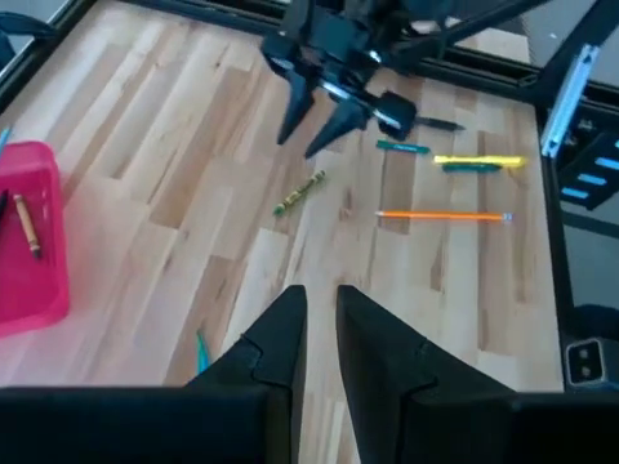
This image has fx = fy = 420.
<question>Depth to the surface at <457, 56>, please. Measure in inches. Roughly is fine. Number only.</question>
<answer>27</answer>
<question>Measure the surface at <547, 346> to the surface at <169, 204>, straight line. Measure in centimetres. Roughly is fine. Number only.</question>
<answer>46</answer>
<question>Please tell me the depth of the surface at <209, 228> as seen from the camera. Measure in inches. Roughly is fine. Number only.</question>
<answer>19</answer>
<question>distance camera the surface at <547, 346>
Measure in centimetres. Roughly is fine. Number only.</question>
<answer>48</answer>
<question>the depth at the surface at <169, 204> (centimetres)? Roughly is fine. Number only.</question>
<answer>49</answer>
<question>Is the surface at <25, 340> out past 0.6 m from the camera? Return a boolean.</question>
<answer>false</answer>
